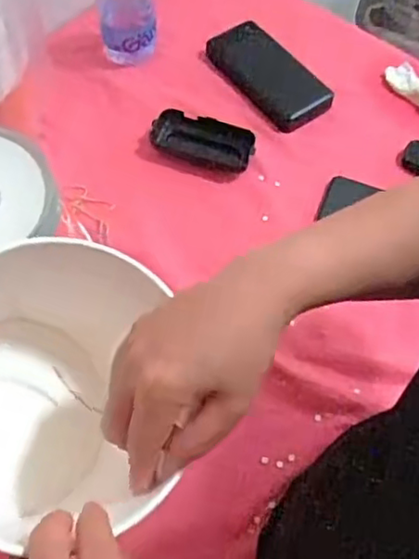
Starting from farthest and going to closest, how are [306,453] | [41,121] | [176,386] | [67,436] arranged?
[41,121], [306,453], [67,436], [176,386]

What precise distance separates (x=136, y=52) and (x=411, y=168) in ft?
1.096

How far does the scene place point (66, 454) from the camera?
45.9cm

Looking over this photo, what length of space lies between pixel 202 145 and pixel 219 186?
5.0cm

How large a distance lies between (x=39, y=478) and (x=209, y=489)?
142mm

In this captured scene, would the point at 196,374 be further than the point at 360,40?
No

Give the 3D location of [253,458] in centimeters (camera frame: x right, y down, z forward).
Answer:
(3.6, 14.5, 53.7)

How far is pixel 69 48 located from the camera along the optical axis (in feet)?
2.254

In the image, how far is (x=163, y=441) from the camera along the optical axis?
354mm

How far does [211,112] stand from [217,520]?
407 mm

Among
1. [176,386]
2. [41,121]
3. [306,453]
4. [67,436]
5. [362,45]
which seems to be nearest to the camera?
[176,386]

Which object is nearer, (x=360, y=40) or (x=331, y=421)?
(x=331, y=421)

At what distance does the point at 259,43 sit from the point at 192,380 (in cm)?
50.4

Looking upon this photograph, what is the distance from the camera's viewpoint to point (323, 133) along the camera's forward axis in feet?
2.257

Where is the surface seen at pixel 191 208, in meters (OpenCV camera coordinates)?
(-0.018, -0.074, 0.637)

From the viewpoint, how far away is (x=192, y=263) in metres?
0.618

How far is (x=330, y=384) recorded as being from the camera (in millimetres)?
562

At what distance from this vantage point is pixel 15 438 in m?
0.447

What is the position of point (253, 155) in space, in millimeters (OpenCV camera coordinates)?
(47, -132, 654)

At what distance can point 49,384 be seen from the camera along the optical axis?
462 mm

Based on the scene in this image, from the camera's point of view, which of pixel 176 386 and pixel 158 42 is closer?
pixel 176 386

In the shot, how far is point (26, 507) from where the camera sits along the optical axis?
1.445ft

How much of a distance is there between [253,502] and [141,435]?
0.204 metres
